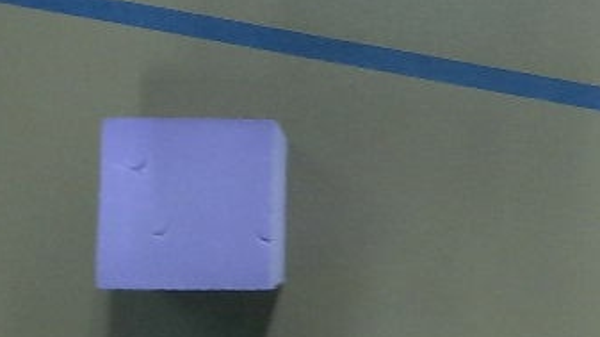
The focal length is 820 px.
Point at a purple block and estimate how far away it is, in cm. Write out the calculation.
Position in the image: (193, 188)
Opposite edges: (190, 287), (192, 118)
Apparent size = √((192 − 190)² + (287 − 118)²) = 169 px
Physical size ≈ 5.9 cm
Distance = focal length × physical size ÷ apparent size = 820 × 5.9 ÷ 169 = 28.6 cm
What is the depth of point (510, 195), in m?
0.348
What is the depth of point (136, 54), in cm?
34.9
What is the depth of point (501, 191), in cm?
34.8
